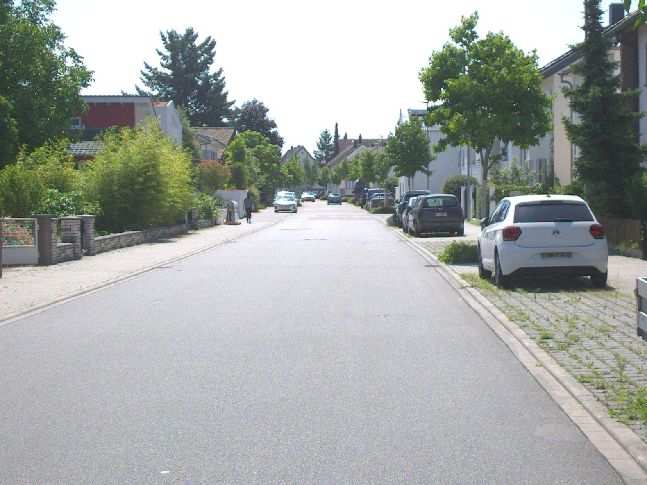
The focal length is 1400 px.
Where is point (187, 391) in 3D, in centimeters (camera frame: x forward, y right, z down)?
(1081, -105, 114)

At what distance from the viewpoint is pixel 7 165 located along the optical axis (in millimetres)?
43350

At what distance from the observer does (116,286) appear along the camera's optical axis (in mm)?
23703

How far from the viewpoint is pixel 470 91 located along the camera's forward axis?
3064cm

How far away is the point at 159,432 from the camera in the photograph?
8974mm

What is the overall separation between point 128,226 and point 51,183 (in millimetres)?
5803

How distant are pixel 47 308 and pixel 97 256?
14181 mm

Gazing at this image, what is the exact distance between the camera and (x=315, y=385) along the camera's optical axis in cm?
1120

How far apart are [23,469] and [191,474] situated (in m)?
0.99

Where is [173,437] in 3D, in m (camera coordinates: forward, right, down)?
(8.83, -0.94, 1.22)

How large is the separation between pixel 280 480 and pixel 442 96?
24689mm

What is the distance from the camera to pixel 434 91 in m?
31.7

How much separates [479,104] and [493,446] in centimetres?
2199

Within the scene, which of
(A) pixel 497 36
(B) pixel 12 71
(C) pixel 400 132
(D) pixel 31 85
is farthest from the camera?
(C) pixel 400 132

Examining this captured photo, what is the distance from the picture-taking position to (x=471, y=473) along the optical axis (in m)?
7.95

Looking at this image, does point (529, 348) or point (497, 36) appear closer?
point (529, 348)

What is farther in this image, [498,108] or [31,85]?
[31,85]

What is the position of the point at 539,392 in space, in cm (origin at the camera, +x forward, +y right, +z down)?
(1118, 172, 118)

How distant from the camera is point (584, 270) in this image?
21423mm

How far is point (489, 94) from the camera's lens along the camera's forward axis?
30035mm

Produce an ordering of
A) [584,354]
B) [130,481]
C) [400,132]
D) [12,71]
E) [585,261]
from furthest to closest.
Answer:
1. [400,132]
2. [12,71]
3. [585,261]
4. [584,354]
5. [130,481]

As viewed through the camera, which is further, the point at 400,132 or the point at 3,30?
the point at 400,132

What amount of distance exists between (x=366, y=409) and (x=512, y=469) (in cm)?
205
